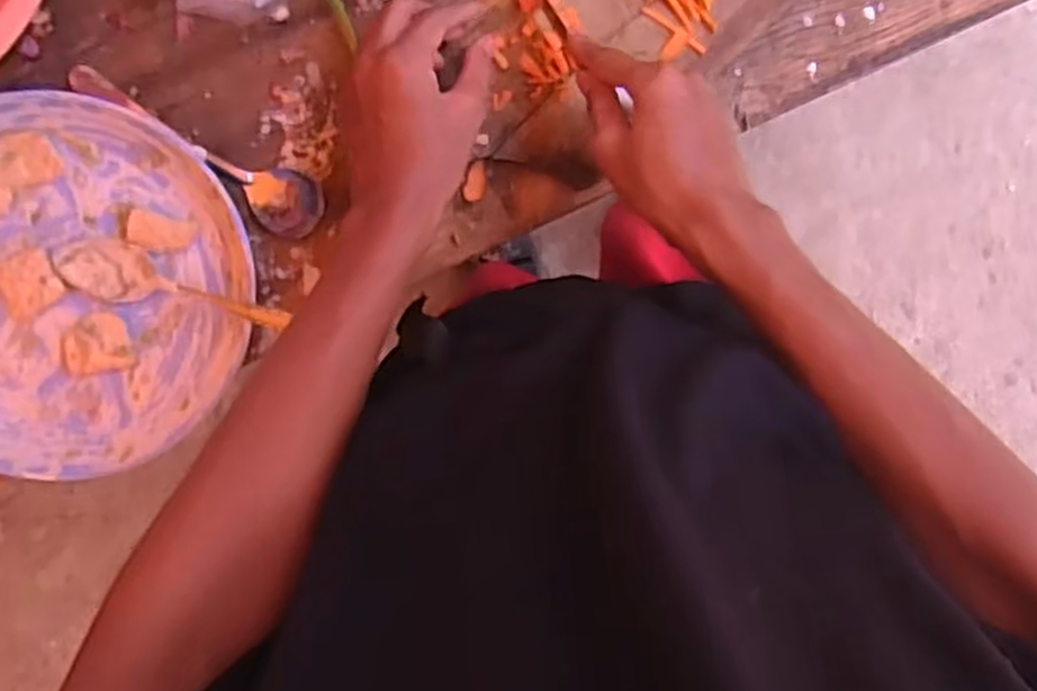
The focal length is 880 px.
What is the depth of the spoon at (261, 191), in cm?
53.6
